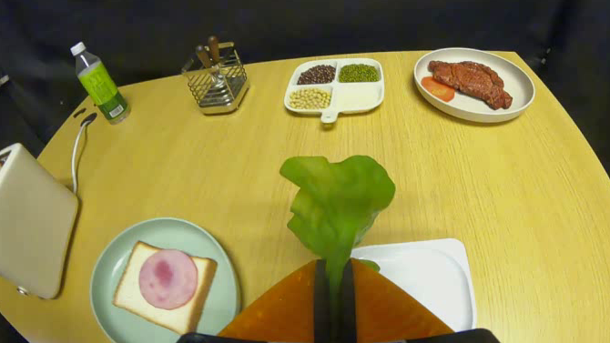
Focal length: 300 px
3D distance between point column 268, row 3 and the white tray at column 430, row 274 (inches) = 24.7
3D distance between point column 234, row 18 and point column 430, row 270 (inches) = 25.7
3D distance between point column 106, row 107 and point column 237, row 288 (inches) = 21.4
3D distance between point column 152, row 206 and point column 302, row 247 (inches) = 9.2
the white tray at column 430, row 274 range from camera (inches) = 9.6
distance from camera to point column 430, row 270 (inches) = 9.7
